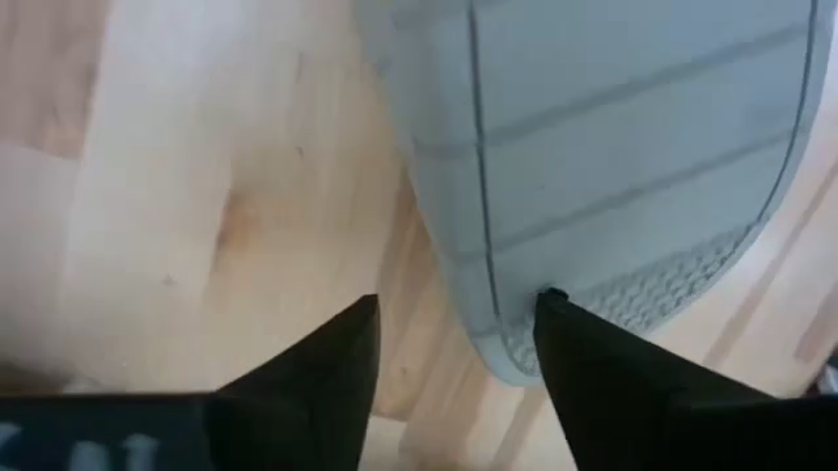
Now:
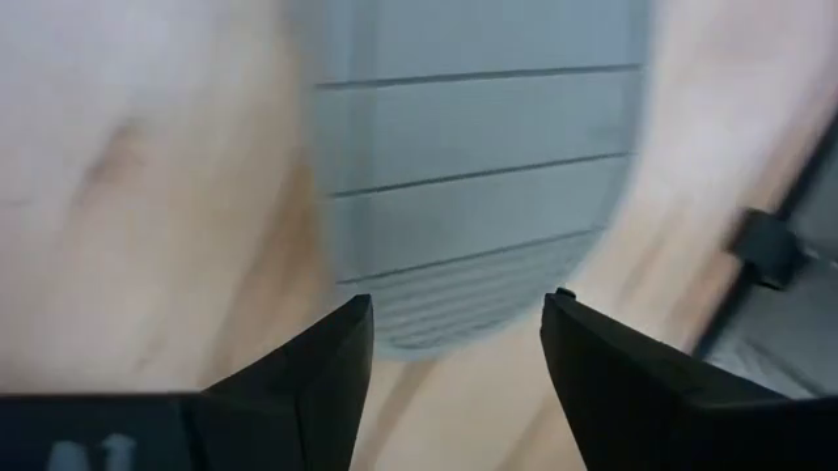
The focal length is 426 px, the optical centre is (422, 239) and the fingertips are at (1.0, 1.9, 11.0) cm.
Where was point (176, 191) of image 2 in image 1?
[294, 249]
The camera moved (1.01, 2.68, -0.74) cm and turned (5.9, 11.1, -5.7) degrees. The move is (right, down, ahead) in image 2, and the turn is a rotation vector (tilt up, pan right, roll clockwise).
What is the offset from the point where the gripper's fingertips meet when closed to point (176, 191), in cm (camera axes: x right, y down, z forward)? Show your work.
Same point in image 1: (294, 249)
Lens distortion: small
Corrected for the turn = (294, 249) rotated by (-5.9, -11.1, 5.7) degrees = (193, 278)
Shift in y = 278 - 191 = 87 px
Pixels from centre = 278 - 239 = 39 px
Depth = (focal length * move down - pixels from centre * move ahead) / shift = (426 * 2.68 - 39 * (-0.74)) / 87 = (1141.68 - (-28.86)) / 87 = 1170.54 / 87 = 13.5 cm
Right of the camera = (x - centre x) * depth / focal length = (176 - 422) * 13.5 / 426 = -7.8 cm
Down from the camera = (y - centre y) * depth / focal length = (191 - 239) * 13.5 / 426 = -1.5 cm
Offset = (right, down, depth) - fingertips = (-7.8, -1.5, 13.5) - (1.0, 1.9, 11.0) = (-8.8, -3.4, 2.5) cm
Between the fingers? no
